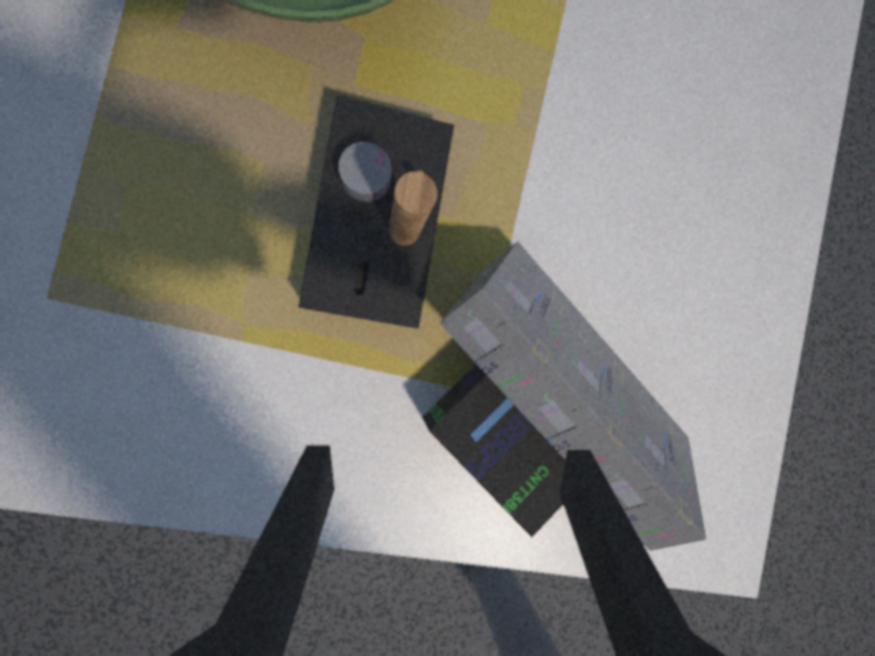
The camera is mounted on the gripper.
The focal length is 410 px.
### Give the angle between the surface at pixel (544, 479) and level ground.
0 deg.

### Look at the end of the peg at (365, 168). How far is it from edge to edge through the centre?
2.8 cm.

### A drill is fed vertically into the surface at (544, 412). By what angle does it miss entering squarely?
42 deg.

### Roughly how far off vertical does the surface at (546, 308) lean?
42 deg.

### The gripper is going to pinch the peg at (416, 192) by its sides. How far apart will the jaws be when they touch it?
1.7 cm.

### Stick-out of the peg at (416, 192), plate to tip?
6.7 cm.

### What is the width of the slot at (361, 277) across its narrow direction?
0.6 cm.

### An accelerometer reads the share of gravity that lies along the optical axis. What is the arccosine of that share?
9 deg.

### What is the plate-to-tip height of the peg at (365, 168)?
1.3 cm.

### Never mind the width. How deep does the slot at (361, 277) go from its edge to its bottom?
0.6 cm.

